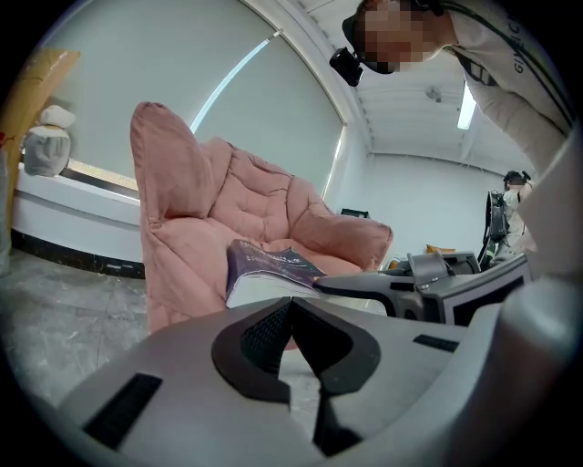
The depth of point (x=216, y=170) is 0.471 meters.
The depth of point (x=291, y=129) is 1.222 meters.
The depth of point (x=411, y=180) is 2.017 meters.
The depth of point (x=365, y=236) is 0.327 meters.
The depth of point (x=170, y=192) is 0.125 meters.
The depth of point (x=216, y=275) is 0.123 meters.
